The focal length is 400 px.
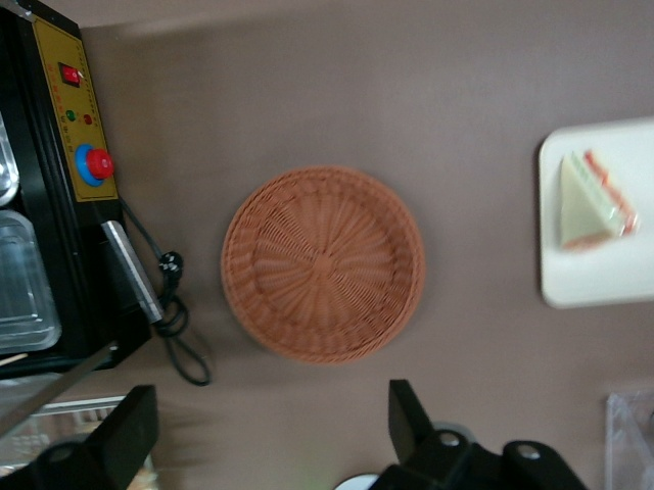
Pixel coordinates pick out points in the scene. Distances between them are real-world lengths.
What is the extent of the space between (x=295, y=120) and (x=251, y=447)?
0.56 m

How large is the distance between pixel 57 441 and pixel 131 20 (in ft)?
2.36

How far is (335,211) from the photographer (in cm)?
59.5

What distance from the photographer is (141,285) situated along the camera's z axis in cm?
54.3

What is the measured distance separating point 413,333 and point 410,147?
0.29 meters

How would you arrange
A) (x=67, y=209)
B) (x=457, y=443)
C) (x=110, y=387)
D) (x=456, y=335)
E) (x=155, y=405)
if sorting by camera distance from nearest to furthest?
(x=457, y=443), (x=155, y=405), (x=67, y=209), (x=456, y=335), (x=110, y=387)

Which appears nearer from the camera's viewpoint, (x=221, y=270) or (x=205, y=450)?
(x=221, y=270)

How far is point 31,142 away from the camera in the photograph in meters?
0.47

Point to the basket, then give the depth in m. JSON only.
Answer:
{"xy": [321, 263], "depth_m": 0.610}

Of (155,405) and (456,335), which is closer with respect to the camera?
(155,405)

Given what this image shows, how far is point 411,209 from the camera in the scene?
1.991 feet

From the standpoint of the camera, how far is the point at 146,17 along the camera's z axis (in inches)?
22.62

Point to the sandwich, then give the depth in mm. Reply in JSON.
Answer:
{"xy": [593, 200], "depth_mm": 553}

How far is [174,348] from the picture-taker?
66.2cm

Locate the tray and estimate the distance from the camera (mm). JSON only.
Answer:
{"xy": [604, 285], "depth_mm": 614}

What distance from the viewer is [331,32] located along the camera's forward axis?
567 millimetres

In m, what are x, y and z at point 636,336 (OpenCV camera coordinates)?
(0.488, 0.137, 0.628)

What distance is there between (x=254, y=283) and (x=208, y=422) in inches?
10.78

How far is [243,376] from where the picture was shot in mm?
668

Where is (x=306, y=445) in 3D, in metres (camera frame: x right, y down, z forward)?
(-0.041, 0.340, 0.687)
